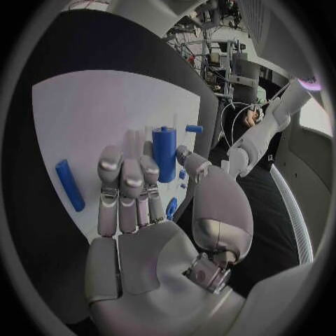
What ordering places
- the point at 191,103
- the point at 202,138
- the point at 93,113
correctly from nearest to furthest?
the point at 93,113
the point at 191,103
the point at 202,138

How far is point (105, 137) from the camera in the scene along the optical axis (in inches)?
4.08

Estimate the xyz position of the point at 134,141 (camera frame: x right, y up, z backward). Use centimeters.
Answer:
(-4.8, 3.2, -14.1)

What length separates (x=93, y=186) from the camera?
4.18 inches

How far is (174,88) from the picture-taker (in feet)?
0.570

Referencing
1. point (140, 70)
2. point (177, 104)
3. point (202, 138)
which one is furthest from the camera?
point (202, 138)

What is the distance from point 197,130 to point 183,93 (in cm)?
8.3

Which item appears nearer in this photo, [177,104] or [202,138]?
[177,104]

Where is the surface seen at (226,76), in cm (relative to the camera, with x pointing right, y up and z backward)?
(72.8, 86.1, -77.0)

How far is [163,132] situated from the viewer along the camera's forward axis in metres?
0.119

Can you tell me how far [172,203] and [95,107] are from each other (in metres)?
0.304

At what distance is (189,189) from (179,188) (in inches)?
7.05

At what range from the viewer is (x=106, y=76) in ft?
0.256

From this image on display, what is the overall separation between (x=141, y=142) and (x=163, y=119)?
0.062 m

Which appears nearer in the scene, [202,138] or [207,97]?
[207,97]

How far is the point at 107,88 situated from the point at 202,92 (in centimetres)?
33.3

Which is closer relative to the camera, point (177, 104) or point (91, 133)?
point (91, 133)

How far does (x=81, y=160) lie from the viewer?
8.4 cm

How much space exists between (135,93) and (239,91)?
1.347 metres

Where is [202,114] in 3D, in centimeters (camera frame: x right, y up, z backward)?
(14.9, 17.2, -34.7)

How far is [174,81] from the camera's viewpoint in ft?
0.555

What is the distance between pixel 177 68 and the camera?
0.162 meters

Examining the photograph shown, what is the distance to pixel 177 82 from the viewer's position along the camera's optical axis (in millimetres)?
177
